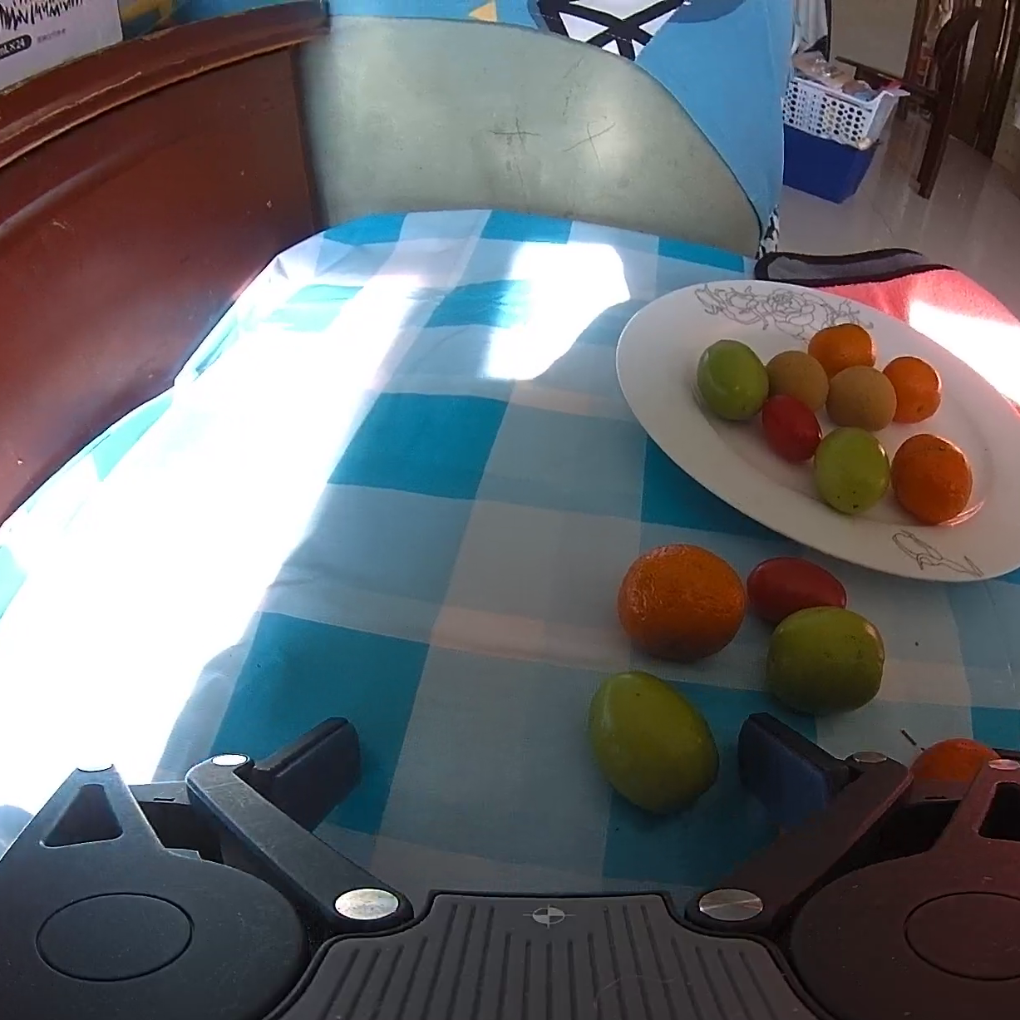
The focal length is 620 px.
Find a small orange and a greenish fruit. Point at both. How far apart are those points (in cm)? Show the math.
Small orange: at (681, 598), depth ≈ 15.6 cm
Greenish fruit: at (653, 745), depth ≈ 13.8 cm
Offset across the image ≈ 3.5 cm
Depth offset = 15.6 - 13.8 = 1.8 cm
Distance = √(offset across the image² + depth offset²) = √(3.5² + 1.8²) = 3.9 cm
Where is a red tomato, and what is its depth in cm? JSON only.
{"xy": [791, 429], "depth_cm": 21.2}
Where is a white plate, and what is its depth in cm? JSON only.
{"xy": [1004, 527], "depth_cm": 19.3}
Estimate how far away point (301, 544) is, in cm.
19.7
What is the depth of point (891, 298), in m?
0.298
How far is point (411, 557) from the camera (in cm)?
19.4
